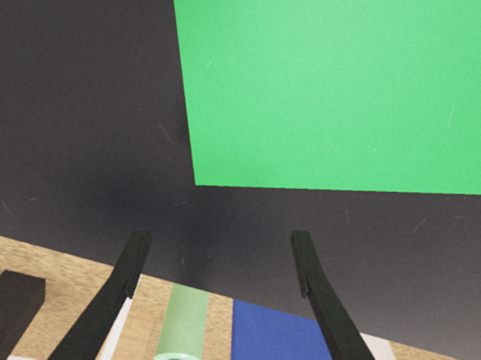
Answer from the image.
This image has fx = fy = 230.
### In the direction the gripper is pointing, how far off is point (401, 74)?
0.057 m

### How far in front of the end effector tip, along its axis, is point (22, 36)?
0.064 m

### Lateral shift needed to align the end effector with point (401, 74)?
0.107 m to the right

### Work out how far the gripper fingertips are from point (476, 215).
0.237 m

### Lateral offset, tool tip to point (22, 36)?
0.108 m to the left

